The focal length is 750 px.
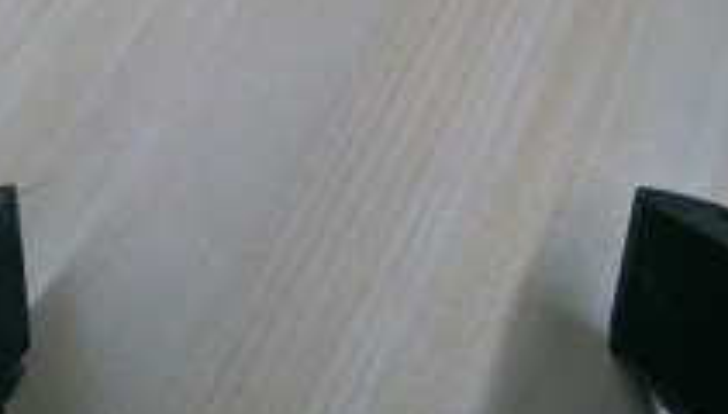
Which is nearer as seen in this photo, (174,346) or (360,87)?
(174,346)

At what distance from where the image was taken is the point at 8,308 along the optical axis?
7.9 cm

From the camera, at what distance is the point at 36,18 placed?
12.2cm

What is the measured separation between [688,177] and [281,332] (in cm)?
6.8

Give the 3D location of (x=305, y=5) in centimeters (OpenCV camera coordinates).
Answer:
(-1.0, -3.5, 12.9)

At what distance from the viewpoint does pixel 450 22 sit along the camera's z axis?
0.131 metres

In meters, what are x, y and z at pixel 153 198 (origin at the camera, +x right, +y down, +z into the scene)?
(-0.032, -0.001, 0.110)

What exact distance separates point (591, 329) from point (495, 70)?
0.146 ft

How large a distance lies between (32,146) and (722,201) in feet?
0.349

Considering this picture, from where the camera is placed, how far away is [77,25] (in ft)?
0.401

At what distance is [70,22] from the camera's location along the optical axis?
4.81 inches

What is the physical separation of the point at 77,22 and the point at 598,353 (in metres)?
0.097

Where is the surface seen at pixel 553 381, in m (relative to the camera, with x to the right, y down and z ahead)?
(0.025, 0.023, 0.106)

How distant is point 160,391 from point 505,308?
4.9 cm

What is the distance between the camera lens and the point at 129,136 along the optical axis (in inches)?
4.49

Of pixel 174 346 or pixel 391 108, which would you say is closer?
pixel 174 346

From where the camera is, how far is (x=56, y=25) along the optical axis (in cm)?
12.2

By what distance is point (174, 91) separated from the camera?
11.9 centimetres

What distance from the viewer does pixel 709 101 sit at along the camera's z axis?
130 mm
